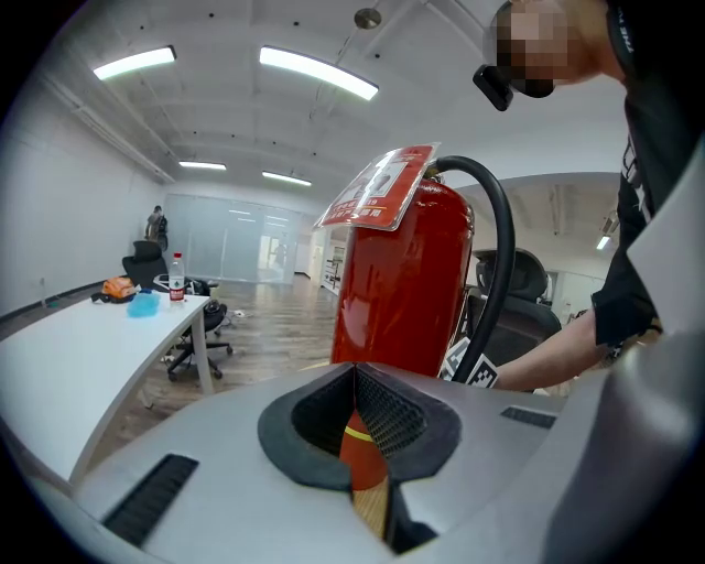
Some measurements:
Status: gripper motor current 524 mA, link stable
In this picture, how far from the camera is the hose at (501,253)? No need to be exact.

about 10 cm

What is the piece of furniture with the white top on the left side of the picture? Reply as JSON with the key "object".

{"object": "table"}

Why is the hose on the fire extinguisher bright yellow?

The hose isn't yellow; it's black.

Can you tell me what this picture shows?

A gripper's view of a red fire extinguisher in a bright office room, with a white table and black chairs around and a person leaning in on the right.

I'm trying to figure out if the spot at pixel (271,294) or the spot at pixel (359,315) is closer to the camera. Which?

the spot at pixel (359,315)

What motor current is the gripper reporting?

524 mA

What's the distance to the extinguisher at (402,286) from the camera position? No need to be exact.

about 13 cm

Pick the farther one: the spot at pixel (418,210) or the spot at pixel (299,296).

the spot at pixel (299,296)

